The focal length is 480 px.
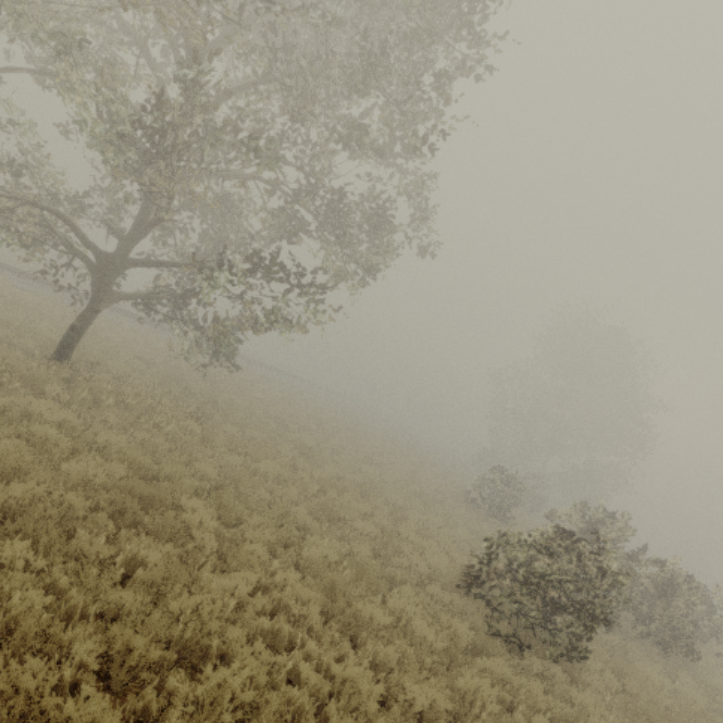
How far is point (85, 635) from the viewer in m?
4.88

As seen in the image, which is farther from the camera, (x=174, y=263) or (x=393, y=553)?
(x=174, y=263)

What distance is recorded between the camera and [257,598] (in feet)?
23.2

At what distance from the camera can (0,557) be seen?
5410 millimetres

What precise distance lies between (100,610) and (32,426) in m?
4.73

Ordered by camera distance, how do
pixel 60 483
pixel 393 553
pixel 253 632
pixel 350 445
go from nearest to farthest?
1. pixel 253 632
2. pixel 60 483
3. pixel 393 553
4. pixel 350 445

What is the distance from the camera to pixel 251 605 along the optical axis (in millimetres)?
6485

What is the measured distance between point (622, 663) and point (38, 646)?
39.0 feet

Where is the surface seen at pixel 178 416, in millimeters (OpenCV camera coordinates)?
(-4955, 1500, 12999)

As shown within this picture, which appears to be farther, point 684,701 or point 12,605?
point 684,701

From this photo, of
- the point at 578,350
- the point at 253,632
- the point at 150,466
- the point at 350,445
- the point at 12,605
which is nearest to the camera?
the point at 12,605

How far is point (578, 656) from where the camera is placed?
9.50 metres

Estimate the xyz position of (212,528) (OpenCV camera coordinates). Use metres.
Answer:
(-2.56, 2.89, 8.25)

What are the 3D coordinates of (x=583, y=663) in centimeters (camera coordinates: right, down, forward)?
(482, 658, 1028)

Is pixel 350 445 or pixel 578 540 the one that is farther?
pixel 350 445

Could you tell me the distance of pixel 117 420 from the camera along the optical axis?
11.0 meters

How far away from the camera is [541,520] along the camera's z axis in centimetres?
3338

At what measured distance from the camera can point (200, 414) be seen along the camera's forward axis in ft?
48.4
